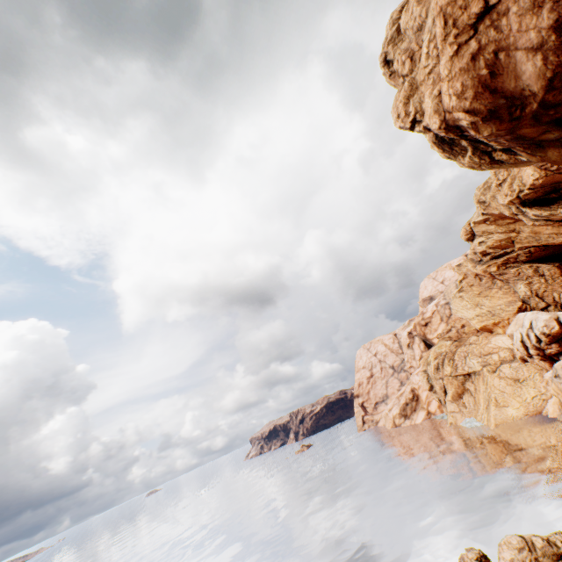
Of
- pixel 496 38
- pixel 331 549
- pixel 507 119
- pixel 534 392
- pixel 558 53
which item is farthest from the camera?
pixel 534 392

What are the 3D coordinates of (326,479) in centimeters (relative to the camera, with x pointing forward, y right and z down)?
(6072, 977, 4279)

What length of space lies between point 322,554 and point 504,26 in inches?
1834

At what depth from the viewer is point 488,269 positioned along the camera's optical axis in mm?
51656

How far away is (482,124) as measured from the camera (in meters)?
13.6

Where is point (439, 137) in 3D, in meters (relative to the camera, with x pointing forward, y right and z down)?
(20.08, 11.33, -10.26)

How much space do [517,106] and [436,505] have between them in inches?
1509

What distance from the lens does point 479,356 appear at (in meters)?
58.0

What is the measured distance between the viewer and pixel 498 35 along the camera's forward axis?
1192 cm

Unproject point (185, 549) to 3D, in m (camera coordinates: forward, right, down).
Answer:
(56.53, -19.17, 53.97)

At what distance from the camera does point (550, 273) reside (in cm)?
4447

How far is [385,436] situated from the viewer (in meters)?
74.2

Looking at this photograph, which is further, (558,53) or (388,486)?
(388,486)

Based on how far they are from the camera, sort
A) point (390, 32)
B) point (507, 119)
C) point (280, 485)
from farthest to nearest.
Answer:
point (280, 485) → point (390, 32) → point (507, 119)

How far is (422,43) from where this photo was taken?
666 inches

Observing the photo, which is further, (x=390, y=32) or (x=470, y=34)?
(x=390, y=32)

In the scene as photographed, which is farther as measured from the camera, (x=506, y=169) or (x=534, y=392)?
(x=534, y=392)

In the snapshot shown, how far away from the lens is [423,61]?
53.6ft

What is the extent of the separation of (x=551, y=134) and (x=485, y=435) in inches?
1923

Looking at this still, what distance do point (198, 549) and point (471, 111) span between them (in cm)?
7507

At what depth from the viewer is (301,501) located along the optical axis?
5312 centimetres

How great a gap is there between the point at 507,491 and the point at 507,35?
124ft

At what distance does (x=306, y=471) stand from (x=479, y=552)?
64.6m
